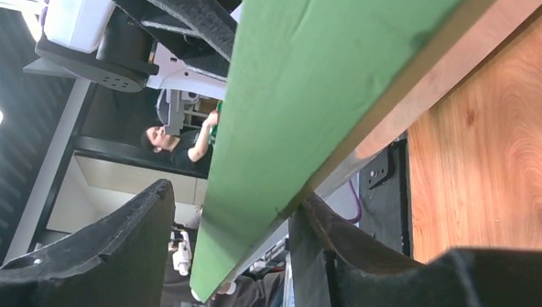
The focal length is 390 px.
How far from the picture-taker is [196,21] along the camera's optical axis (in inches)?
3.70

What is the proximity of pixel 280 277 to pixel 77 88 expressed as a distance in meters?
3.695

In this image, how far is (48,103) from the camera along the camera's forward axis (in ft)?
12.614

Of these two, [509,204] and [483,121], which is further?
[483,121]

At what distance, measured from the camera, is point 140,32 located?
0.457m

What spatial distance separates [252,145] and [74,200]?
4.451 metres

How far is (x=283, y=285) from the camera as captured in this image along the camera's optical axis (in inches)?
49.69

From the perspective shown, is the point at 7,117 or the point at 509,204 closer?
the point at 509,204

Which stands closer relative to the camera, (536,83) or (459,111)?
(536,83)

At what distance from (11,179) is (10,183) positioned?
1.73 inches

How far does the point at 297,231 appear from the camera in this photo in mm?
108

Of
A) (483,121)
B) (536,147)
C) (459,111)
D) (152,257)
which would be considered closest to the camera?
(152,257)

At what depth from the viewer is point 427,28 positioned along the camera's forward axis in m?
0.048

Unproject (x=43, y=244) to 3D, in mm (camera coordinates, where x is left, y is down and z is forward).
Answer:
(2319, 925, 3846)

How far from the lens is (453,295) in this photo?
0.037 m

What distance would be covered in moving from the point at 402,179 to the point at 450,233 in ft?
0.421

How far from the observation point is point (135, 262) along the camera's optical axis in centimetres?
9.0

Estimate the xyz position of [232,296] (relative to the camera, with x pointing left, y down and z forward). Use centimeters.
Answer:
(13.7, 49.2, 136.3)

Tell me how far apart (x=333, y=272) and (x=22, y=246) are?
14.806 feet

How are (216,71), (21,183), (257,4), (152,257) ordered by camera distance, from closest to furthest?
1. (257,4)
2. (152,257)
3. (216,71)
4. (21,183)

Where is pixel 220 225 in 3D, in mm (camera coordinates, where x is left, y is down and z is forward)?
(18, 25, 135)

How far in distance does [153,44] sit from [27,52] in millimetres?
3671

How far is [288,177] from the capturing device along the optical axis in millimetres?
87
